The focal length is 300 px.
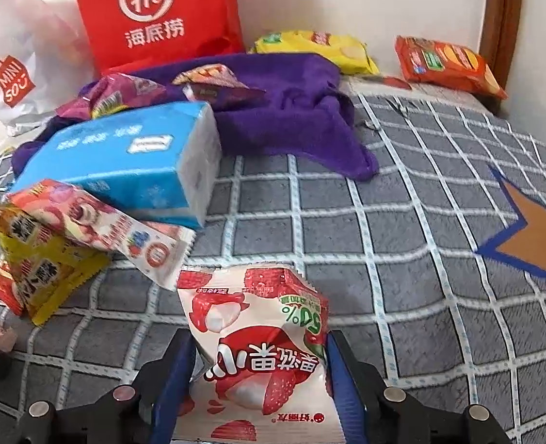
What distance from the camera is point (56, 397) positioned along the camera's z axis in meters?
0.11

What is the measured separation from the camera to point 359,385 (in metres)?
0.08

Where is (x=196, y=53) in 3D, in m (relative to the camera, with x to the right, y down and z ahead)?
(-0.106, -0.248, 0.376)

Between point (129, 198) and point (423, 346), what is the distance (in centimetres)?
18.4

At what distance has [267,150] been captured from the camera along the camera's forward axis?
0.791 feet

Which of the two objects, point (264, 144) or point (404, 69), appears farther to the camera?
point (404, 69)

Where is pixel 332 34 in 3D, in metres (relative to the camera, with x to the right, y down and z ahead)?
(0.098, -0.306, 0.408)

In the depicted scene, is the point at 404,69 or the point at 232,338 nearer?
the point at 232,338

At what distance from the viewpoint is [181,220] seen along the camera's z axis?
18.3cm

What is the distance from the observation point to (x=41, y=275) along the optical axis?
142 millimetres

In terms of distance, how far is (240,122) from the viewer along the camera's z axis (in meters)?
0.23

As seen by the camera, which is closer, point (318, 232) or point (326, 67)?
point (318, 232)

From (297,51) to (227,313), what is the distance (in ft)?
1.28

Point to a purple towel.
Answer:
[293, 110]

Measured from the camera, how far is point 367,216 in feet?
0.63

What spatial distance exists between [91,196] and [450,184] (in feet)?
0.84

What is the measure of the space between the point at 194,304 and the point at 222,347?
2.1 centimetres

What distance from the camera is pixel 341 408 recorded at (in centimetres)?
8.1
